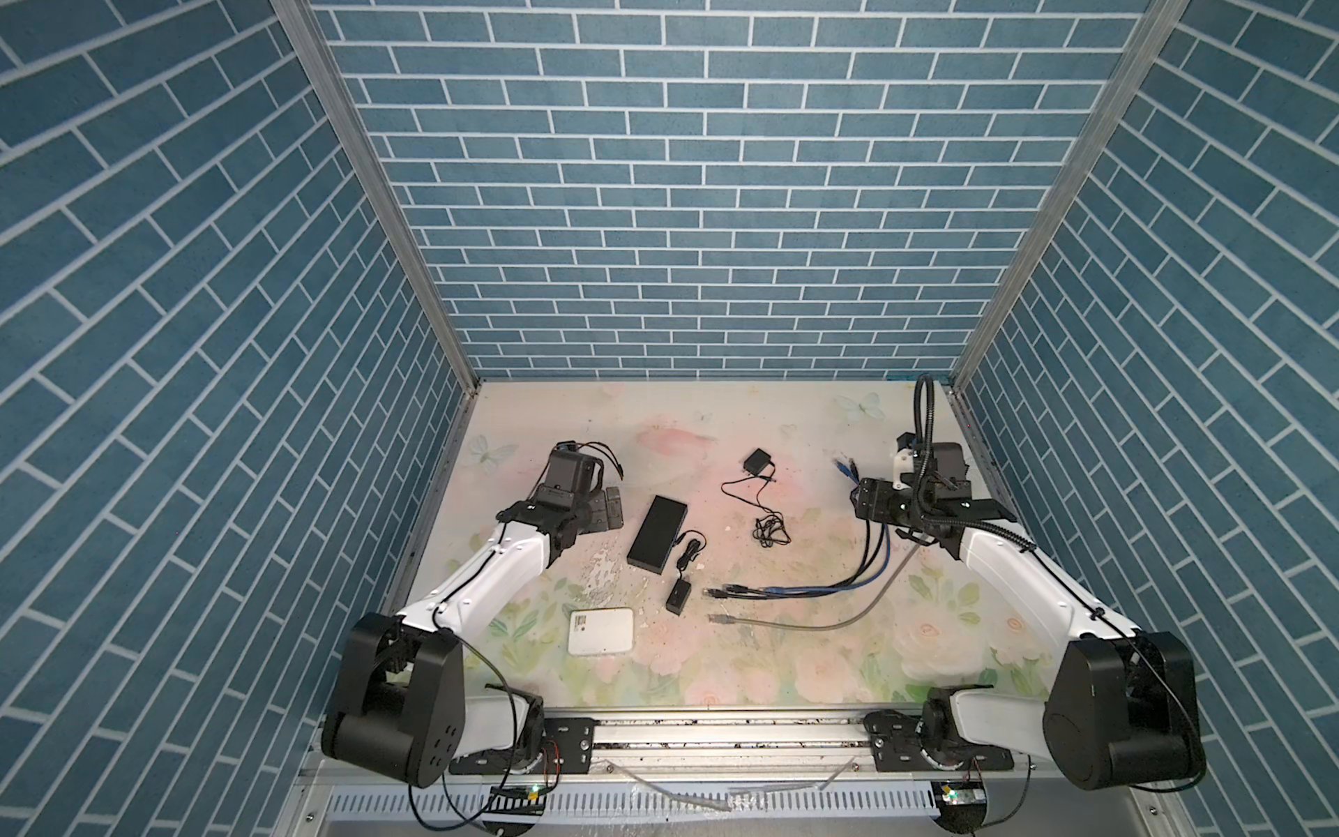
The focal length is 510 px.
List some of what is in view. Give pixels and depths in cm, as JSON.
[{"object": "white flat box", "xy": [590, 630], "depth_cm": 84.4}]
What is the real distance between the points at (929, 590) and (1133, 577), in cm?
28.9
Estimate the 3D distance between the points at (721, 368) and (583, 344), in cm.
33.5
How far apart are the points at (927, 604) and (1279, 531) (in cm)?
45.1
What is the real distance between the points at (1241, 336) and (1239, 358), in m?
0.027
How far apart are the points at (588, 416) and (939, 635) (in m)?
0.816
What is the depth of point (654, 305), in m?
1.114
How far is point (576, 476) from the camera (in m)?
0.698
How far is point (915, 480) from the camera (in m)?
0.712
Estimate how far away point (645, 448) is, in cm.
111.3
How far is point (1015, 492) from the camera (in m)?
1.082
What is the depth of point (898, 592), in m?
0.912
